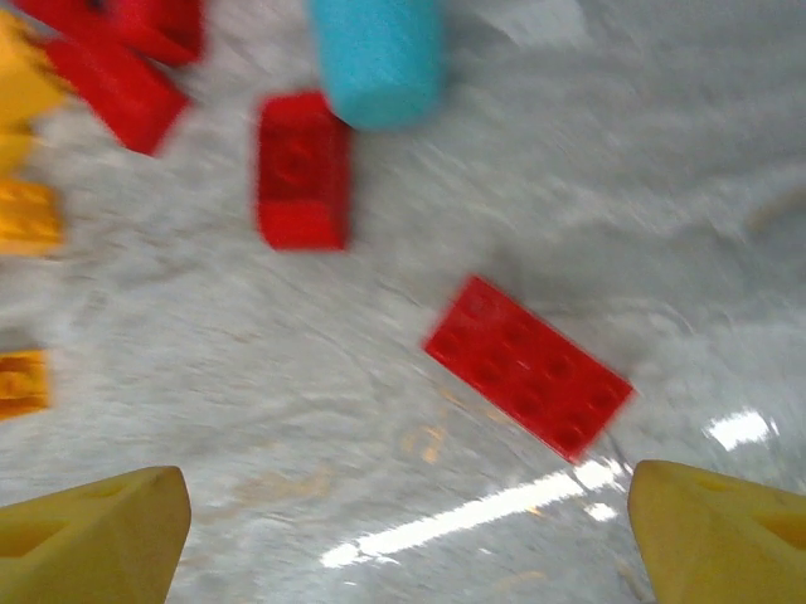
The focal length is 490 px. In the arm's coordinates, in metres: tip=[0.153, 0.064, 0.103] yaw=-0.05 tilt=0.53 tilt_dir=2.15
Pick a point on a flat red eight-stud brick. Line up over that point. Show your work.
Flat red eight-stud brick: pixel (529, 364)
Where the gripper would land: (480, 403)
Gap right in the picture ≈ 0.016 m
Gap up in the picture ≈ 0.014 m
Picture right, in the arm's axes = (cos(yaw), sin(yaw)) = (cos(-0.05), sin(-0.05)) = (0.999, -0.050)
Picture up, in the arm's axes = (-sin(yaw), cos(yaw)) = (0.050, 0.999)
Move = gap right * picture right + gap up * picture up = 0.016 * (0.999, -0.050) + 0.014 * (0.050, 0.999) = (0.017, 0.013) m
Target = tip + move = (0.153, 0.064) + (0.017, 0.013) = (0.170, 0.077) m
Distance to move = sqrt(0.017^2 + 0.013^2) = 0.021 m
Lined up to begin with (within 0.02 m)? 0.021 >= 0.02, so no
